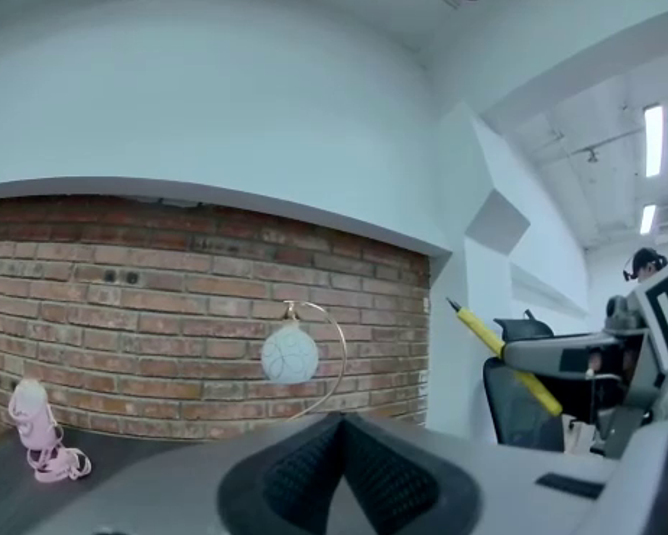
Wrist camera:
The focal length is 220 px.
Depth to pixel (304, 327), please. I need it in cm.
Roughly 64.6 centimetres from the viewpoint.

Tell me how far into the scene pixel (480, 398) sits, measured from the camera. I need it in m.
Somewhere near 0.633 metres.

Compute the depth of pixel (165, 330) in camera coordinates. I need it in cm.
Maybe 48.7 centimetres.

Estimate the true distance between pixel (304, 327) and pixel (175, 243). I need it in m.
~0.450 metres

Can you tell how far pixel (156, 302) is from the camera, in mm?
Roughly 495 millimetres.

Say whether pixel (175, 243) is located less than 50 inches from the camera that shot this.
Yes.

